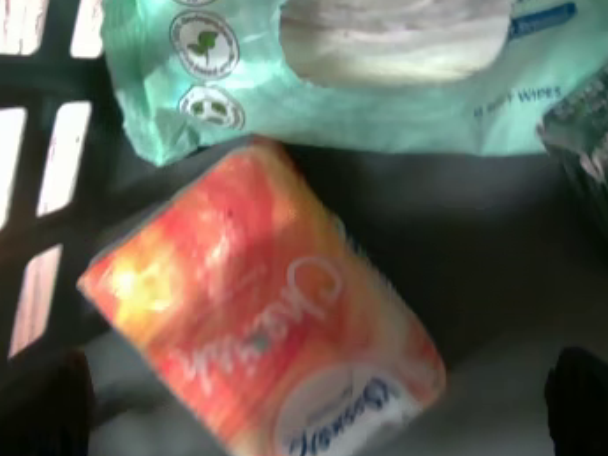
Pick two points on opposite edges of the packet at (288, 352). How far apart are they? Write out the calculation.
Real size ≈ 7.2 cm
Edge pixels: (169, 207), (364, 445)
Apparent size = √((364 - 169)² + (445 - 207)²) = 308 px
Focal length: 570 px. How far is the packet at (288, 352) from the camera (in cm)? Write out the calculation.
Depth = focal length · real size / apparent size = 570 · 7.2 / 308 = 13.3 cm
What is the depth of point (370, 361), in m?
0.130
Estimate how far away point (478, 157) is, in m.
0.143
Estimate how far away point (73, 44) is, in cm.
11.2
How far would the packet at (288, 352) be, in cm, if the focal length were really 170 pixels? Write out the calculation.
Depth = focal length · real size / apparent size = 170 · 7.2 / 308 = 4.0 cm
